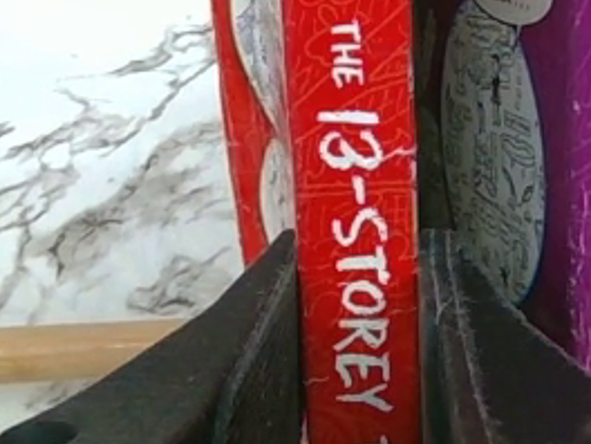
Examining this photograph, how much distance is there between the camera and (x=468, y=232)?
0.155 m

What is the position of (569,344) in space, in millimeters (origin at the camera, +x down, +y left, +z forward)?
(16, -37, 129)

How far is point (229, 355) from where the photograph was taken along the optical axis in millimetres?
97

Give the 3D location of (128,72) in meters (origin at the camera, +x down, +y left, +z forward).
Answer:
(-0.055, 0.060, 0.361)

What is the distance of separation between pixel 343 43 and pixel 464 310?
0.109ft

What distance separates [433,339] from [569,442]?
65 millimetres

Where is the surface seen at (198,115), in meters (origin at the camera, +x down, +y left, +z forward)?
(-0.039, 0.034, 0.353)

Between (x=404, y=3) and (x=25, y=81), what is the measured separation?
0.273 meters

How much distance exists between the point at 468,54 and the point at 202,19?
0.790ft

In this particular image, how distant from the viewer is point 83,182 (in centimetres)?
34.2

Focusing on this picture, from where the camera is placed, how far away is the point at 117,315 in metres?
0.320

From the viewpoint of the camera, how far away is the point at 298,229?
0.389 ft

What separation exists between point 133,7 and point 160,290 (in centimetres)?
11.6

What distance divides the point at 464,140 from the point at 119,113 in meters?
0.223

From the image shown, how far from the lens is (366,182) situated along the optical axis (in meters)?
0.116

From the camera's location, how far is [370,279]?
12.0cm

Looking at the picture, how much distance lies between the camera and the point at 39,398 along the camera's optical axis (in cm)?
30.9

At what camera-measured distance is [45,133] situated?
350mm
